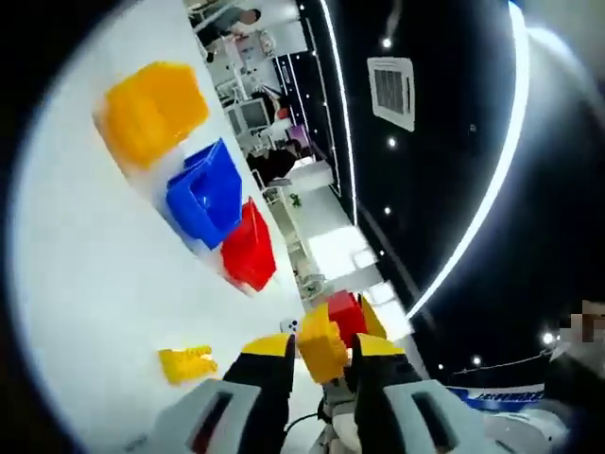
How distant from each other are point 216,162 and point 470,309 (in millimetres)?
3504

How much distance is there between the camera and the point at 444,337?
3.144 m

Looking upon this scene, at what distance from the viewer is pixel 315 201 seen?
6.017m

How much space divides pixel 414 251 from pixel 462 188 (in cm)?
183.4

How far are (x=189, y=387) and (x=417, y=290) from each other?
4.350m

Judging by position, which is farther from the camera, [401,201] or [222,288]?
[401,201]

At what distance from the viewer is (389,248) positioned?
4340mm

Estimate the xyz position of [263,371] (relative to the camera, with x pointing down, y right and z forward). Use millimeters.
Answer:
(53, -23, 69)

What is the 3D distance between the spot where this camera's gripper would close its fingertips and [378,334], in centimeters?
7.9

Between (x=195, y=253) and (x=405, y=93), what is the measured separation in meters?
2.437

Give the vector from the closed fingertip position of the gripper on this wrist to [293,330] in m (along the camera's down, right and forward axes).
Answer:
(0.202, -0.067, 0.421)

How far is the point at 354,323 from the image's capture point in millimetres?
145

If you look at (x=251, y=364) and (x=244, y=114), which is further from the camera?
(x=244, y=114)

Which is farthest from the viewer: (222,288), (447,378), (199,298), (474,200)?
(447,378)

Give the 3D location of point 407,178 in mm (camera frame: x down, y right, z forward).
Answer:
(-1084, 1482, 2902)

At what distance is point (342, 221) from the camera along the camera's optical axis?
18.925 ft

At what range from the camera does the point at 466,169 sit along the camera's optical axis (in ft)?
5.617

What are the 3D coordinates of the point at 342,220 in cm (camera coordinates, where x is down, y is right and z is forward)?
(-69.1, 74.1, 578.9)

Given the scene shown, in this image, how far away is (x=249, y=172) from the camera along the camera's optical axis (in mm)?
905

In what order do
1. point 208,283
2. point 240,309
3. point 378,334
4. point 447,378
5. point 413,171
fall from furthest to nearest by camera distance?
point 447,378 > point 413,171 > point 240,309 > point 208,283 > point 378,334

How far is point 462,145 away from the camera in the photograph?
5.218 feet

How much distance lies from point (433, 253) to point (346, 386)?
11.191ft

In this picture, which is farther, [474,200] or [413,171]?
[413,171]

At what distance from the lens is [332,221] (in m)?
5.773

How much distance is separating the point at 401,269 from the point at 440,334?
1.714 metres

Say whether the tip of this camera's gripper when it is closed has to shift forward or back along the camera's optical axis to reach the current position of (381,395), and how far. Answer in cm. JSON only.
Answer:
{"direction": "back", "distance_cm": 7.4}

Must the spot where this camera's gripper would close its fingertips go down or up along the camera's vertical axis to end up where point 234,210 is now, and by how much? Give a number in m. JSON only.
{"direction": "up", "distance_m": 0.105}
